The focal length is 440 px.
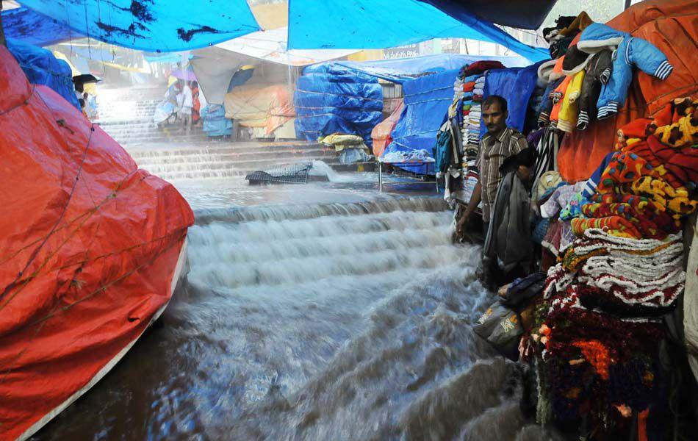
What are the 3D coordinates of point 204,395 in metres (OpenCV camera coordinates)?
(-0.92, 1.11, 2.78)

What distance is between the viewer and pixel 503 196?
3.79m

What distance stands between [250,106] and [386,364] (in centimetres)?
1266

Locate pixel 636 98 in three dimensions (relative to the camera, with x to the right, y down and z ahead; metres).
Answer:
(1.85, -0.78, 2.81)

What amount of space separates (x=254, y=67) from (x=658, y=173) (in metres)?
14.3

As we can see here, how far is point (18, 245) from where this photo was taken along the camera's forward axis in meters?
2.31

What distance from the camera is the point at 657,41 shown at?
2.63 metres

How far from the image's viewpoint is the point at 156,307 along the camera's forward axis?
9.84 feet

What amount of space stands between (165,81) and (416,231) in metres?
24.8

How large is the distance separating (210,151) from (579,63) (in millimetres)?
9853

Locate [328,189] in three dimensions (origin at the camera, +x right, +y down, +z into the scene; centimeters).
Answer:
(-41, -60, 847)

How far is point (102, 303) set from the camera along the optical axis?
2.63 m

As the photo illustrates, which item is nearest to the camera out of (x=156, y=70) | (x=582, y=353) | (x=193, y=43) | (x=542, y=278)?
(x=582, y=353)

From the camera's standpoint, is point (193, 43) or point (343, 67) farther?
point (343, 67)

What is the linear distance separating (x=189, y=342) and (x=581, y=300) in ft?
8.94

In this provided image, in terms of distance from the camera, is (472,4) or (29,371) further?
(472,4)

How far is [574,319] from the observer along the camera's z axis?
2.19 metres

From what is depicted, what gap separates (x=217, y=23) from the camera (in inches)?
260

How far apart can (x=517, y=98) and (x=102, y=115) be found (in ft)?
67.2

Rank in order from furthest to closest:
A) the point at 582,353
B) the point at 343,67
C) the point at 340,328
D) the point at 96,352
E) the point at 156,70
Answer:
the point at 156,70 → the point at 343,67 → the point at 340,328 → the point at 96,352 → the point at 582,353

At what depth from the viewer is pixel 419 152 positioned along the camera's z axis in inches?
316

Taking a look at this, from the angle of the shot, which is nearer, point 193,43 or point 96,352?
point 96,352

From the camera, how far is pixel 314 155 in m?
11.8
